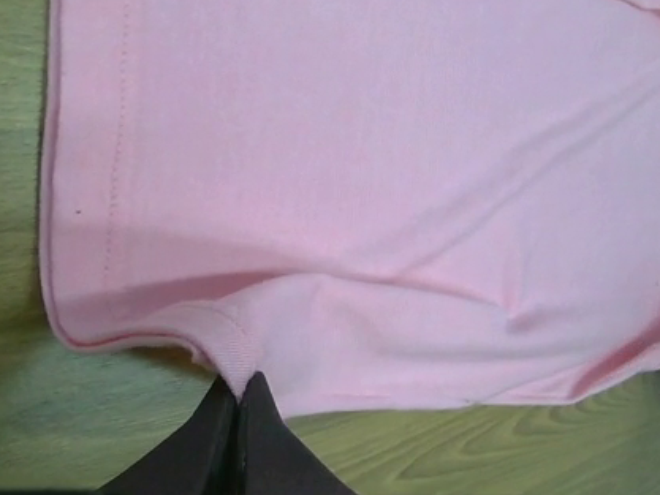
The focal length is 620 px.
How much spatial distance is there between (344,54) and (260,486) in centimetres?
17.7

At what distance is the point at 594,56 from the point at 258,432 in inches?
11.92

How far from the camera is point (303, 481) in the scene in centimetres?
8.0

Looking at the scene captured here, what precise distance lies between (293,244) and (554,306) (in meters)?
0.18

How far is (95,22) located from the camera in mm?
165

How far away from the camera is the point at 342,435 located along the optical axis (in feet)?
0.82

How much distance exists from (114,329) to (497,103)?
196 millimetres

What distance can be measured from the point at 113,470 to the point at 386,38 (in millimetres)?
179

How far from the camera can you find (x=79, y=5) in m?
0.16

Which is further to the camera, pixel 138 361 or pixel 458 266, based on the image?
pixel 458 266

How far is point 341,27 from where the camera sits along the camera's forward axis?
223 millimetres

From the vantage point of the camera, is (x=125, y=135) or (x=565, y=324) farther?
(x=565, y=324)

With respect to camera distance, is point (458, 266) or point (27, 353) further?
point (458, 266)

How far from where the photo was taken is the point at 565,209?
33.8 centimetres

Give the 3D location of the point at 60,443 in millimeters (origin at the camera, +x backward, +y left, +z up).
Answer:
(-170, 79, -57)

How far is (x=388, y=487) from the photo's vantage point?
0.27 meters

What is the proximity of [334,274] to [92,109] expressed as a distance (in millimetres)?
106

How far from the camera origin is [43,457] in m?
0.17

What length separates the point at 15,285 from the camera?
6.20 inches

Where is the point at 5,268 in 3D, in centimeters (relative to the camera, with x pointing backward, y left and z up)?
(-15.6, 8.6, -0.5)

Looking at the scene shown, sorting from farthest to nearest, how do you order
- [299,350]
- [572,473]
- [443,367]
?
[572,473]
[443,367]
[299,350]

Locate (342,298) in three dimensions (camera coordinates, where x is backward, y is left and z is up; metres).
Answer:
(-0.234, -0.004, -0.019)

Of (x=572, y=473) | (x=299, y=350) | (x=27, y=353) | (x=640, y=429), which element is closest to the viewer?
(x=27, y=353)
